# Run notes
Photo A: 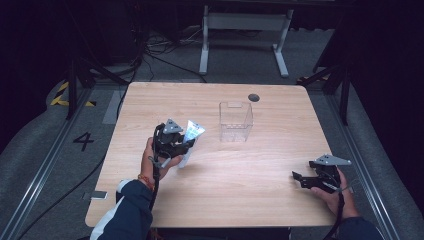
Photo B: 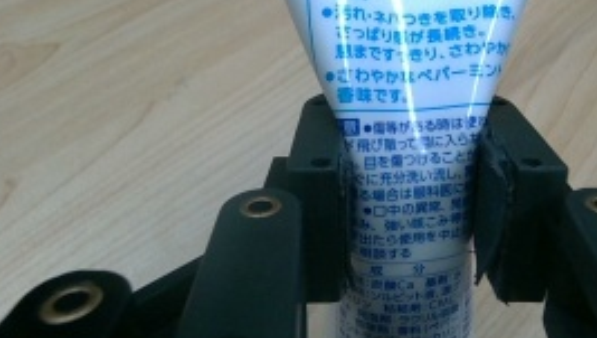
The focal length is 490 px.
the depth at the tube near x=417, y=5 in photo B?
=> Looks like 83 mm.
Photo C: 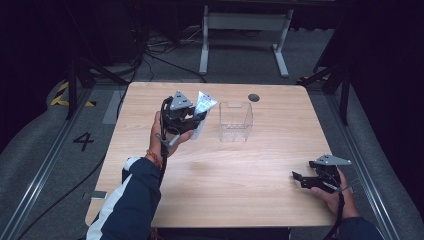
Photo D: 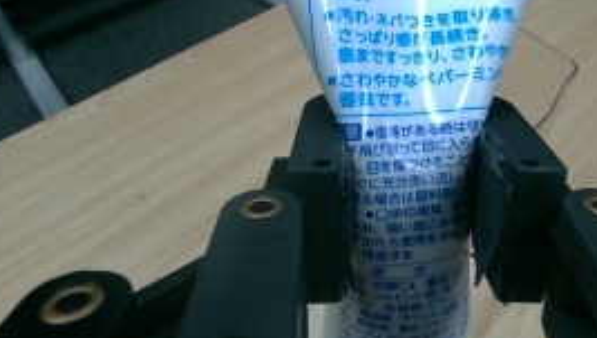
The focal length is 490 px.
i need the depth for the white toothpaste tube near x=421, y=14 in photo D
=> The camera is 83 mm from the white toothpaste tube near x=421, y=14 in photo D.
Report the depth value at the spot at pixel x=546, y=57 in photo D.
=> The camera is 252 mm from the spot at pixel x=546, y=57 in photo D.
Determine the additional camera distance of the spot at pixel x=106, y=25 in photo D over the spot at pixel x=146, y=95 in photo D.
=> About 1301 mm further away.
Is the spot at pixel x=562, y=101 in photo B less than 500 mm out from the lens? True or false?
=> True
